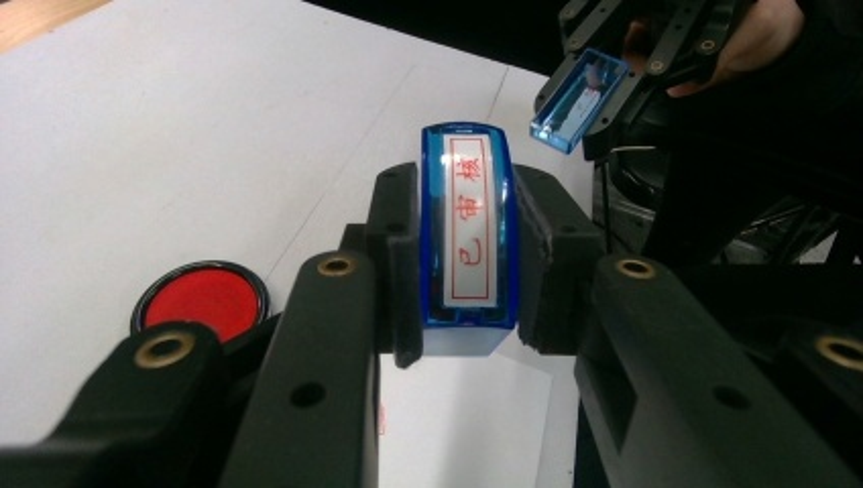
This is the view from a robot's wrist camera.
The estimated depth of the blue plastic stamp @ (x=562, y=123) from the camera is 21 cm.
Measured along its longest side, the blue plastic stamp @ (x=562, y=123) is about 5 cm.
